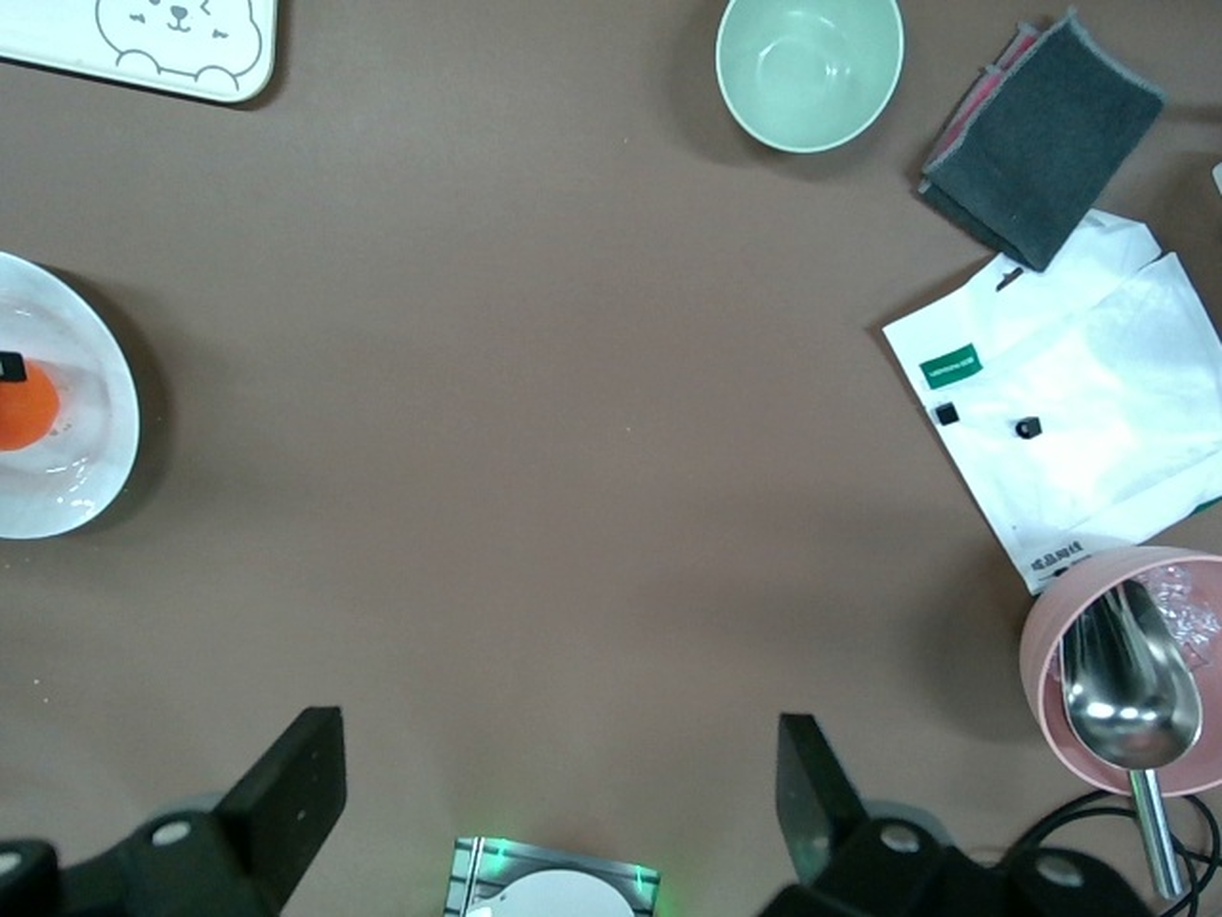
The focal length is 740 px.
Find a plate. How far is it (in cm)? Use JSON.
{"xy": [75, 442], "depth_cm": 58.9}
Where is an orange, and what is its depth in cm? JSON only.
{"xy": [21, 413], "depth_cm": 54.3}
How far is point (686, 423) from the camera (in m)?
0.59
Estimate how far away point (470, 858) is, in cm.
69.7
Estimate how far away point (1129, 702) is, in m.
0.56
